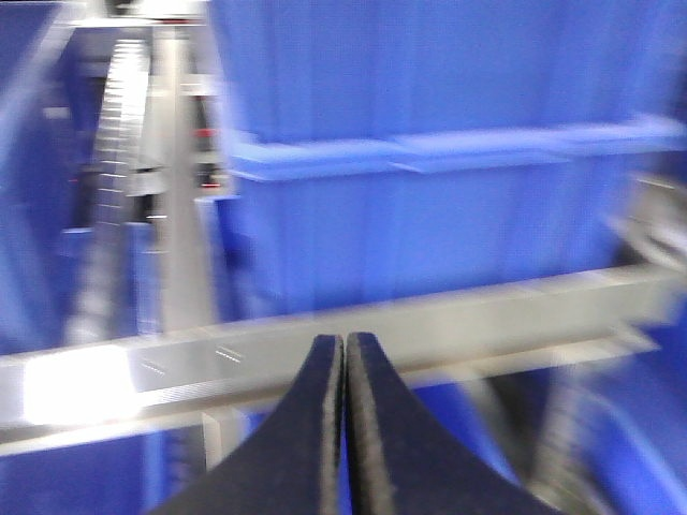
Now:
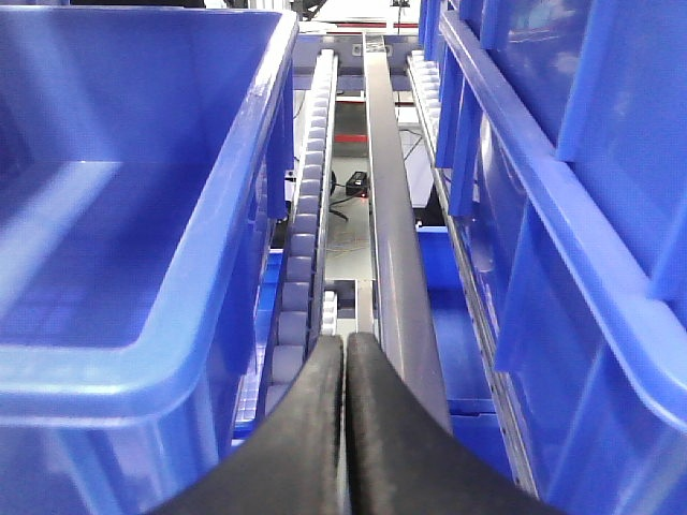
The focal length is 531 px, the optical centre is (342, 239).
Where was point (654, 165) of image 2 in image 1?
[277, 83]
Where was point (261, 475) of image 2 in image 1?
on the gripper
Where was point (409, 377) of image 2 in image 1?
[203, 254]
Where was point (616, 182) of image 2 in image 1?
[276, 98]
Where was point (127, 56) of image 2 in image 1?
out of view
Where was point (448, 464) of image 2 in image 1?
on the gripper
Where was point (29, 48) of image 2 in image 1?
out of view
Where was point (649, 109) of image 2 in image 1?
[274, 54]
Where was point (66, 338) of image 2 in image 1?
out of view
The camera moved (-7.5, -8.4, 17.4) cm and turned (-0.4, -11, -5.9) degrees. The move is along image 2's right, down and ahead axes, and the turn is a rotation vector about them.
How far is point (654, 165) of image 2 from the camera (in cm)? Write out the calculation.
In image 1: (277, 83)
Lens distortion: small
Without the rotation = (277, 83) rotated by (0.4, 11, 5.9) degrees = (396, 79)
Disparity in x = 396 - 654 = -258 px
Pixels from centre = 396 - 342 = 54 px
Depth = (focal length * move right - pixels from centre * move ahead) / disparity = (531 * (-7.5) - 54 * 17.4) / (-258) = (-3982.5 - 939.6) / (-258) = -4922.1 / (-258) = 19.1 cm
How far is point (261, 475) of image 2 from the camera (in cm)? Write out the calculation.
In image 1: it moves with the camera, so can't triangulate
Estimated depth: about 6.5 cm
